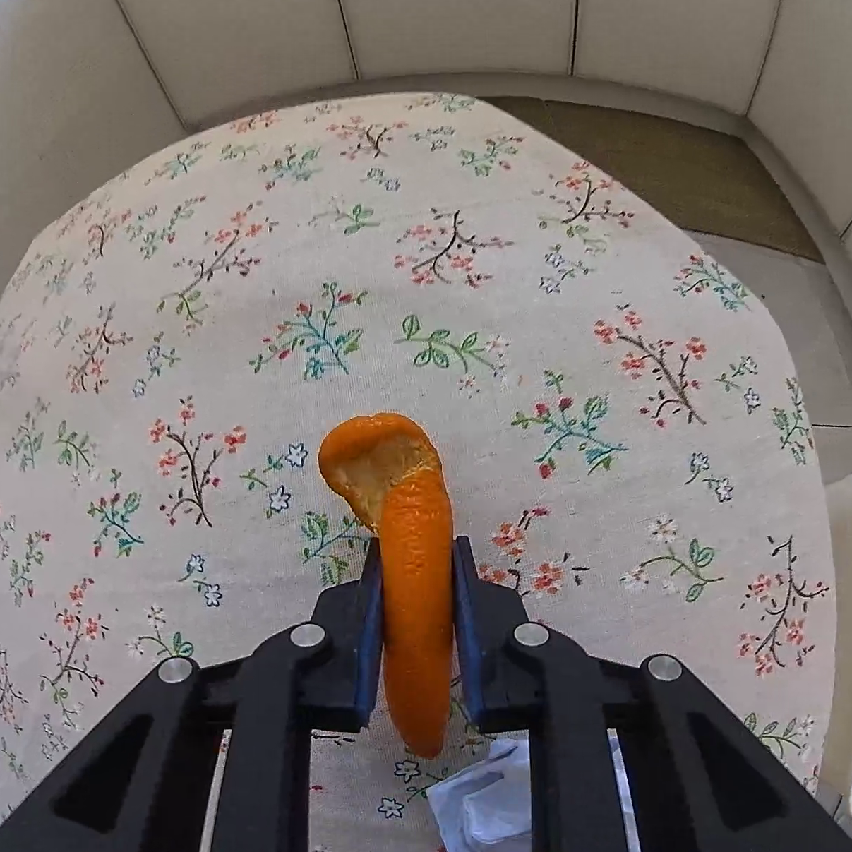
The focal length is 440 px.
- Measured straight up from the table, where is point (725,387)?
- ~0.0 cm.
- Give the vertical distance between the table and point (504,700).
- ~7.3 cm.
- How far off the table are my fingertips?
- ~1.8 cm.
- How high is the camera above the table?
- ~15.1 cm.
